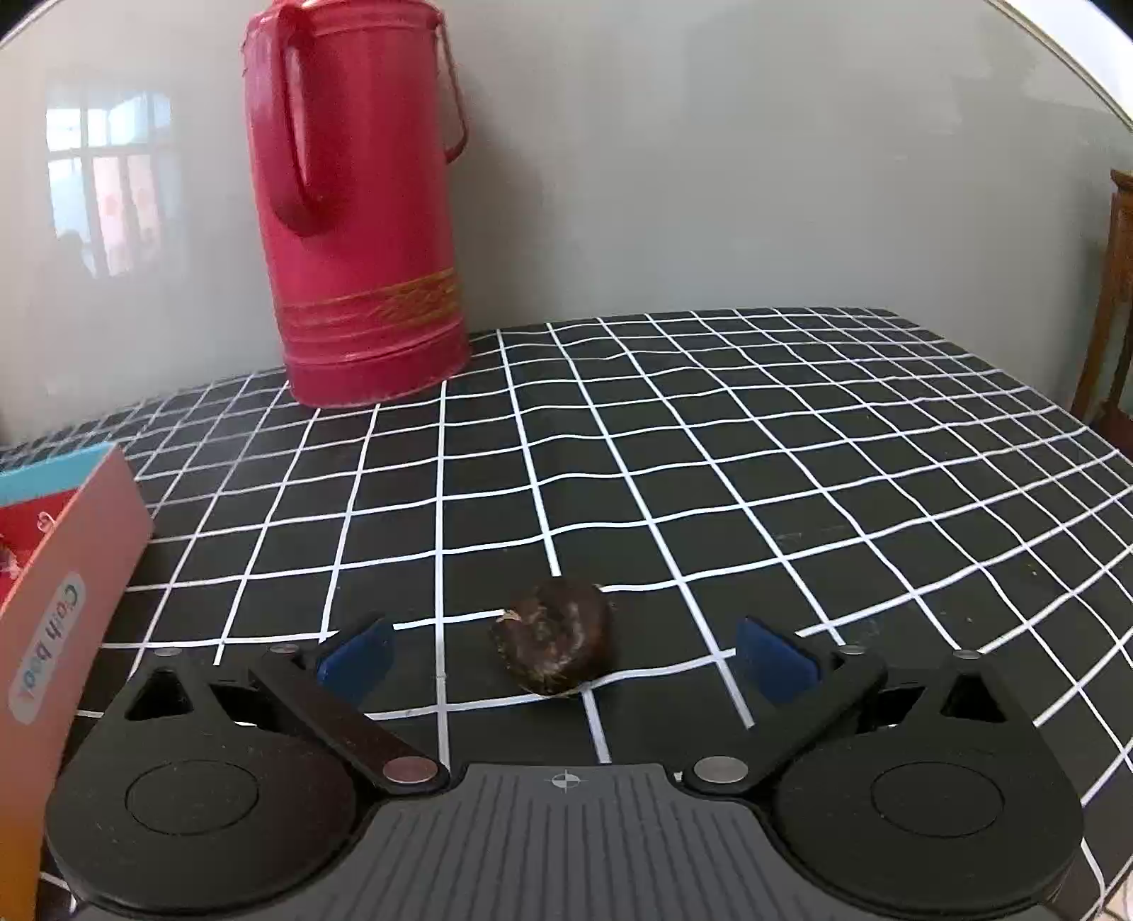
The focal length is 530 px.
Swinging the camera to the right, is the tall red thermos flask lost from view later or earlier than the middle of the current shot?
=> Earlier.
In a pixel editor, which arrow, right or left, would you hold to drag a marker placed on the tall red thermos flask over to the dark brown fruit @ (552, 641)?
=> Right.
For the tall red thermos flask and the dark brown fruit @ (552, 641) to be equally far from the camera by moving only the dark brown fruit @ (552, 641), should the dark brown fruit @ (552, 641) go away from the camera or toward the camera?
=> Away from the camera.
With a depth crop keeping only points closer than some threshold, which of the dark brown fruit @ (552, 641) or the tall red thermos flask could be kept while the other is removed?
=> The dark brown fruit.
